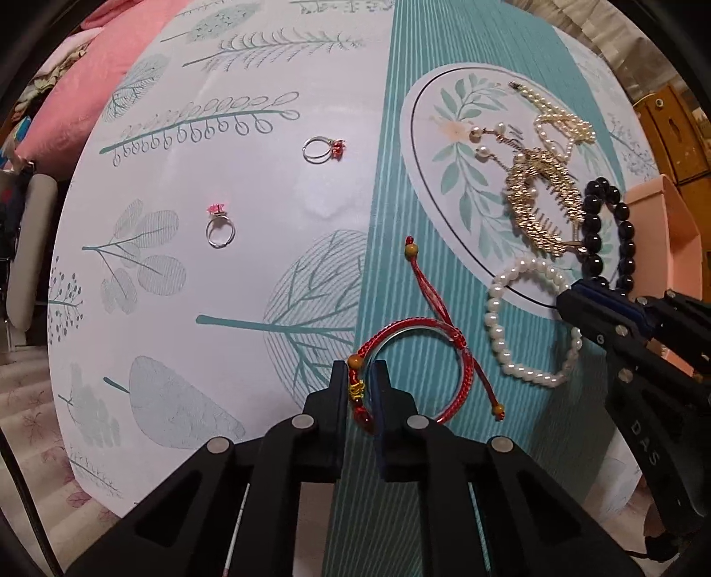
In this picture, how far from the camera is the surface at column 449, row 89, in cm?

It's 14 cm away.

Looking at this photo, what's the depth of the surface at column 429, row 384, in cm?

Depth: 13 cm.

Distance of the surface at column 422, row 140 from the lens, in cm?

Looks like 13 cm.

